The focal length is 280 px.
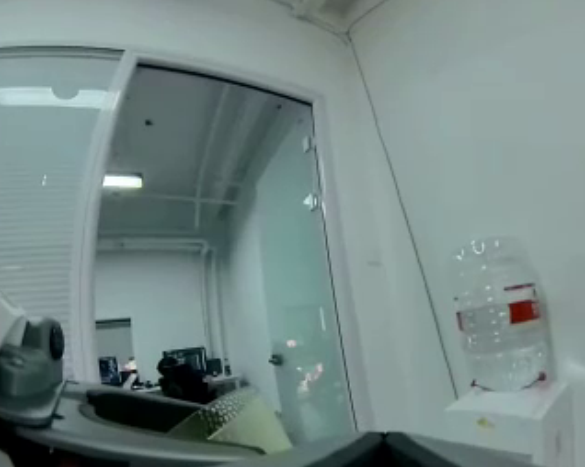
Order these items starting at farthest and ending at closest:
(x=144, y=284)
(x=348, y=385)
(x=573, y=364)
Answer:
(x=144, y=284) > (x=348, y=385) > (x=573, y=364)

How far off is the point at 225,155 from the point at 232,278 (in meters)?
1.690

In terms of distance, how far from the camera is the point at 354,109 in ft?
5.343

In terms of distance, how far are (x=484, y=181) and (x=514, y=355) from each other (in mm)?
639

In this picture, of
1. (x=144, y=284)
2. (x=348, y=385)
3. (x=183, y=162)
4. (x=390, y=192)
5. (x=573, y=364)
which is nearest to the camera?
(x=573, y=364)

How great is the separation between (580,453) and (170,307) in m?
4.790

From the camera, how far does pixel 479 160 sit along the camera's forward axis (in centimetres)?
87.9

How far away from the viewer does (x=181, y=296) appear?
4.387 m

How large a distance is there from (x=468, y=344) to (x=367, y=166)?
3.644ft

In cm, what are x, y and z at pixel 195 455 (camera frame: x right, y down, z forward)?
(-4.5, 8.4, 9.3)

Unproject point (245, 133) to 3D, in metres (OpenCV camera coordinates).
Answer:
(-0.560, -1.142, 3.315)

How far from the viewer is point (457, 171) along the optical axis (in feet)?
3.172

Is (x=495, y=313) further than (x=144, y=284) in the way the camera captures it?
No

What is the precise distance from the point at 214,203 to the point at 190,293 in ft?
4.699

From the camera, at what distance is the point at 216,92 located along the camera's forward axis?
3.060 m

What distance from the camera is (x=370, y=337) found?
1.124 m

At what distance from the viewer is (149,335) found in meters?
4.011

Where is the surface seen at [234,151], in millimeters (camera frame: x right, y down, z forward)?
(-715, -986, 3528)

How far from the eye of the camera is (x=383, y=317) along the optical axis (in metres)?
1.179

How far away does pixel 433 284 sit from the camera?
1.010 m

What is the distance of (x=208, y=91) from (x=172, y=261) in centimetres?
264.3

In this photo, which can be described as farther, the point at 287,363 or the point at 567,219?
the point at 287,363

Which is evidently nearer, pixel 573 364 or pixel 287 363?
pixel 573 364
